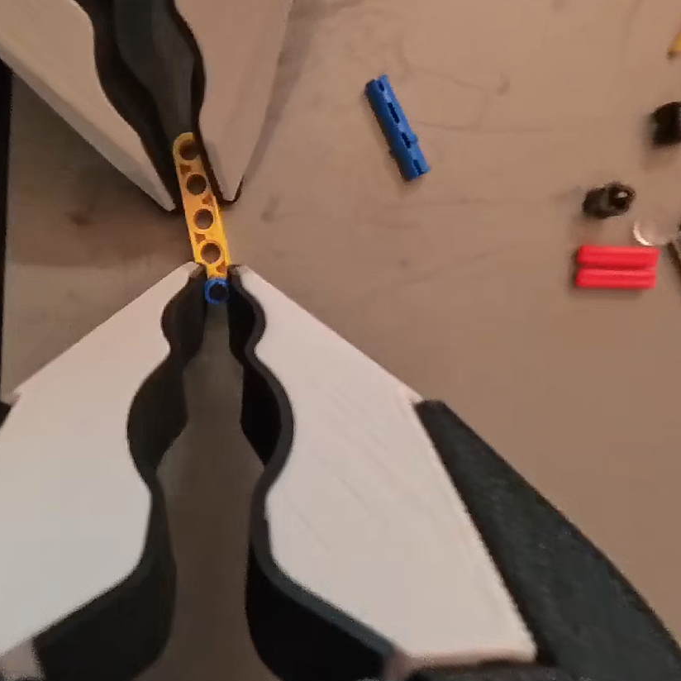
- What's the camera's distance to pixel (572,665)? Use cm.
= 6.8
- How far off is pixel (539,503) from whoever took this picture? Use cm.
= 8.6
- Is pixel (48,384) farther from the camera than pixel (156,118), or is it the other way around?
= pixel (156,118)
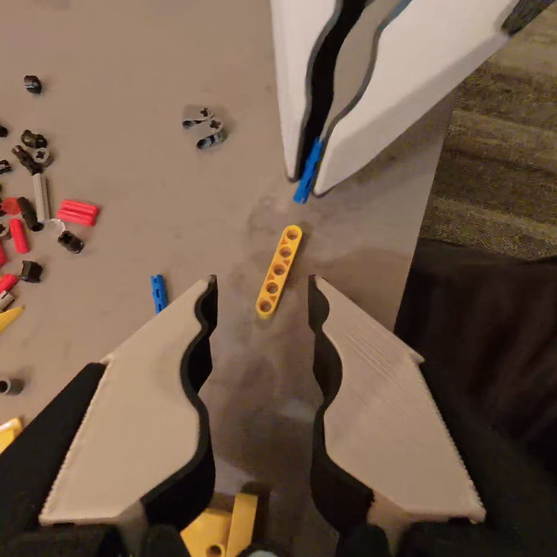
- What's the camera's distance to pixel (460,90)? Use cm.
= 109.3
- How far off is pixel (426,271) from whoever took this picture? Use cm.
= 30.1
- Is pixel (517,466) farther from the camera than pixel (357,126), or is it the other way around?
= pixel (357,126)
